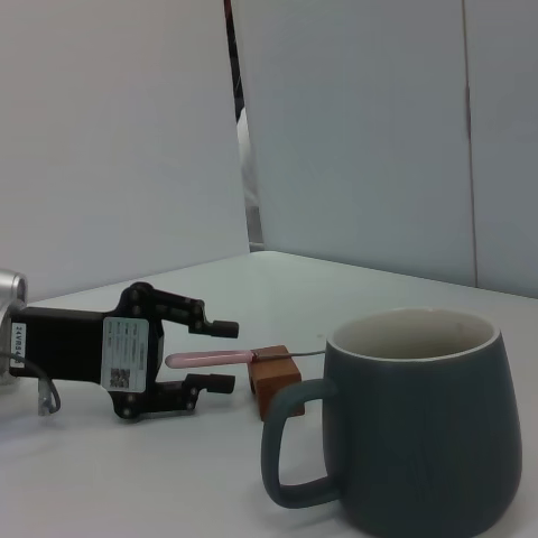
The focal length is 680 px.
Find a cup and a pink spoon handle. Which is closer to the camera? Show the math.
Cup: pixel (415, 389), depth ~ 28.1 cm
Pink spoon handle: pixel (203, 358), depth ~ 47.2 cm
Compare the depths: 28.1 < 47.2
Closer: cup
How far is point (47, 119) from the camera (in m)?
0.836
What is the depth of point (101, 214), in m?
0.892
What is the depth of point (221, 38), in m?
0.938
